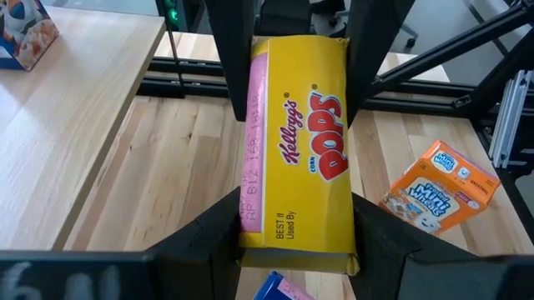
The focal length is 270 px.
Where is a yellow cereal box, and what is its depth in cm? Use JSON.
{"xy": [295, 211], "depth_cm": 7.3}
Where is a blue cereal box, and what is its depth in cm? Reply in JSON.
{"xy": [28, 30], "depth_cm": 27.6}
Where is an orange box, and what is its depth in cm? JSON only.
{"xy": [442, 192], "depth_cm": 29.2}
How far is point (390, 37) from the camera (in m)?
0.082
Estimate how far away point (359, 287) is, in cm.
8.1
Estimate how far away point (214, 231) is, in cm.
6.8
